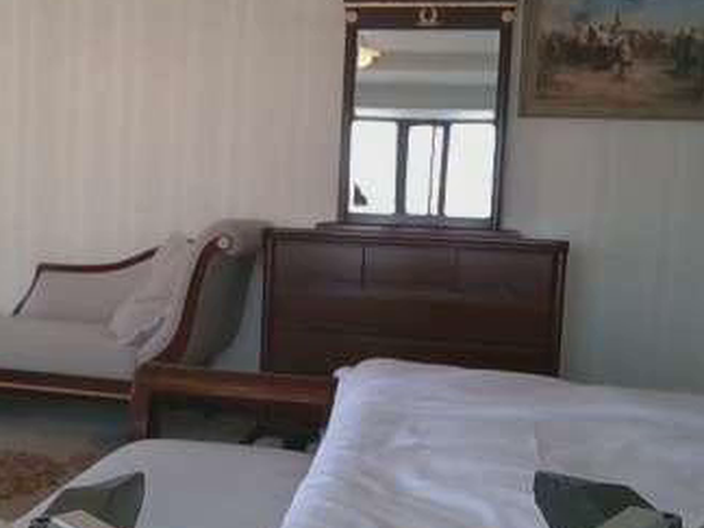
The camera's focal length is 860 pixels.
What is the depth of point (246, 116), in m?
3.792
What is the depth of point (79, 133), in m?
3.941
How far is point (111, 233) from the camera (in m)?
3.957
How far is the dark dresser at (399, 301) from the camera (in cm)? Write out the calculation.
Real size: about 112.6 cm
Edges: (263, 297), (561, 307)
Size in pixels = sqrt((561 - 263)^2 + (307 - 297)^2) = 298 px
Distance from the camera = focal length * real size / size in pixels = 860 * 112.6 / 298 = 325.0 cm
